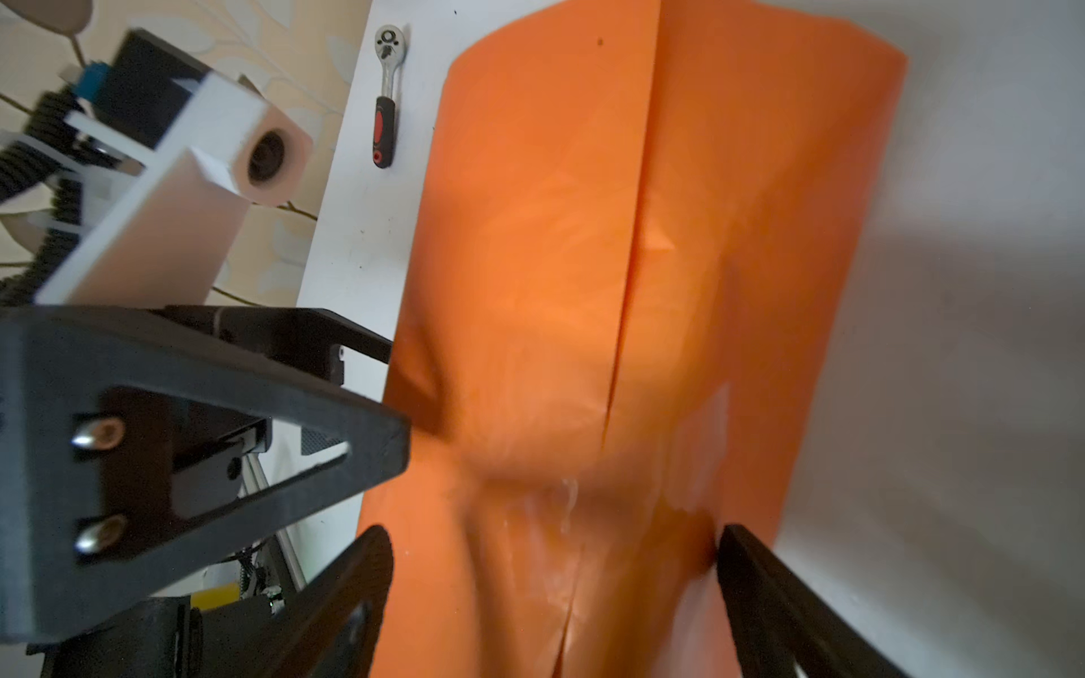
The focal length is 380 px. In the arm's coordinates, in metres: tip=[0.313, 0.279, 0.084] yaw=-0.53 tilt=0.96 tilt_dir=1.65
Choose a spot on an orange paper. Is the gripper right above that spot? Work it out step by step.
Orange paper: at (661, 142)
Going straight down, the gripper lands at: (551, 546)
Offset right in the picture ~ 0.043 m
Offset up in the picture ~ 0.079 m
Picture right, in the arm's axes = (cos(yaw), sin(yaw)) = (cos(-0.53), sin(-0.53)) = (0.863, -0.506)
Picture up, in the arm's axes = (-sin(yaw), cos(yaw)) = (0.506, 0.863)
Move = offset right * picture right + offset up * picture up = 0.043 * (0.863, -0.506) + 0.079 * (0.506, 0.863) = (0.077, 0.046) m
Goal = tip + move = (0.313, 0.279) + (0.077, 0.046) = (0.390, 0.325) m
Length of the move = sqrt(0.077**2 + 0.046**2) = 0.090 m
Lined up (within 0.02 m)? 0.090 >= 0.02, so no
